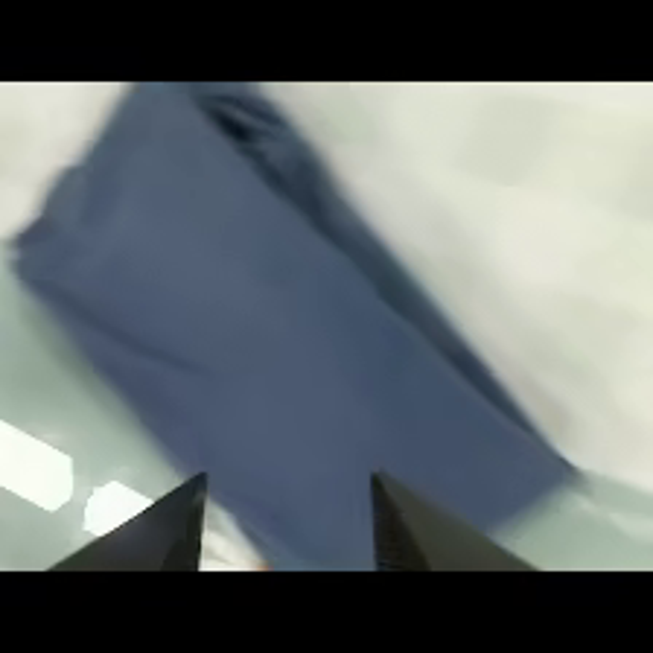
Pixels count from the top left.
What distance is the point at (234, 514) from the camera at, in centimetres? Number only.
42.0
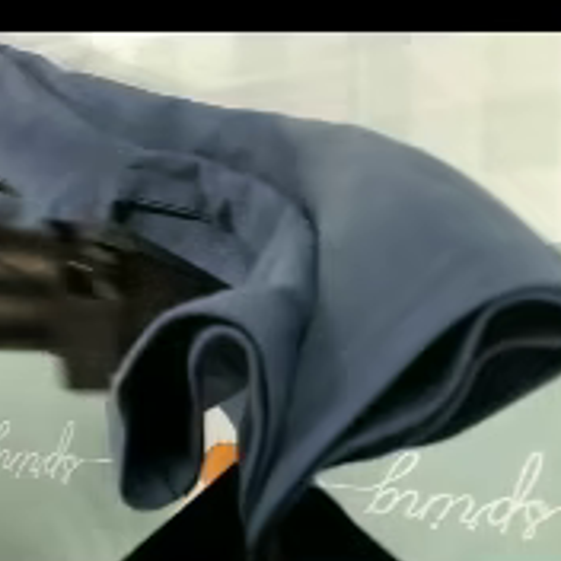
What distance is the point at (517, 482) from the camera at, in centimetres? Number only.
37.9
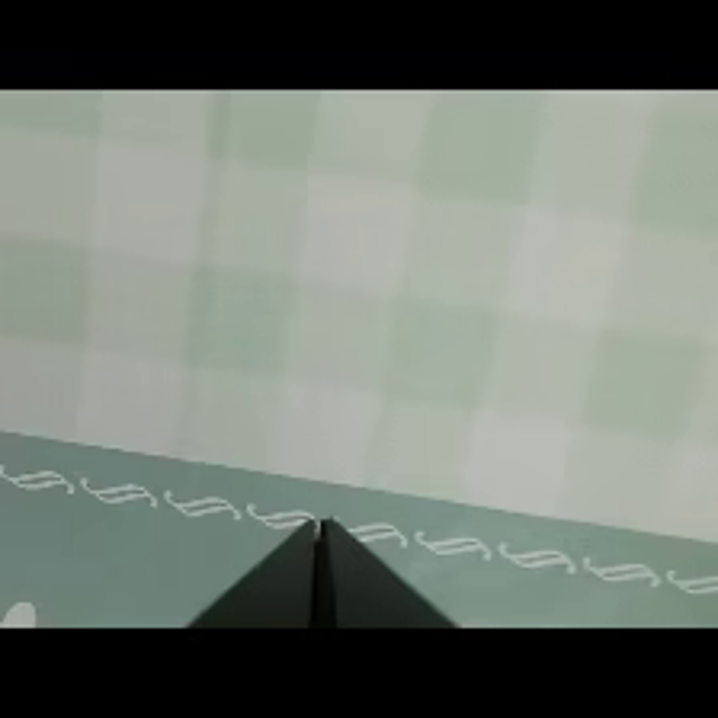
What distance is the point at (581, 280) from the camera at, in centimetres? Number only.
29.2
